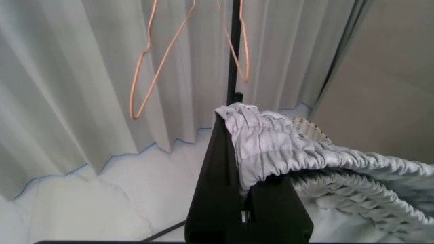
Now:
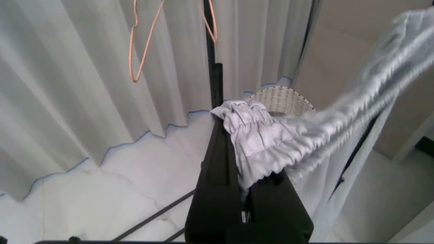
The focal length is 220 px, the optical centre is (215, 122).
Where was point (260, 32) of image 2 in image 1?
[284, 56]
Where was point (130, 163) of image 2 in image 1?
[130, 174]
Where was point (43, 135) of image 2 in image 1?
[45, 136]
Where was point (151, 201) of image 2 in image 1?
[146, 222]
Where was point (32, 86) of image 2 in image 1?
[41, 85]
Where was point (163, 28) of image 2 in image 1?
[184, 41]
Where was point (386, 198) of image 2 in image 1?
out of view
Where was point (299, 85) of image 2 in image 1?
[318, 115]
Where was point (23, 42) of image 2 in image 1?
[39, 40]
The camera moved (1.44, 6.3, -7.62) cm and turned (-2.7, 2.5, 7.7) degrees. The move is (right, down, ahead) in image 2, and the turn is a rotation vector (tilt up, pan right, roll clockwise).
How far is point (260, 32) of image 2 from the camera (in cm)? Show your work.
Same point in image 1: (284, 56)
Lens distortion: small
Corrected for the turn = (284, 56) rotated by (2.7, -2.5, -7.7) degrees = (265, 37)
Disparity in x = 265 - 260 = 5 px, too small to triangulate
Depth ≈ 137.0 cm
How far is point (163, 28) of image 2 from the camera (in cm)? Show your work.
Same point in image 1: (184, 41)
Lens distortion: small
Corrected for the turn = (184, 41) rotated by (2.7, -2.5, -7.7) degrees = (162, 34)
Disparity in y = 34 - 28 = 6 px, too small to triangulate
Depth ≈ 106.2 cm
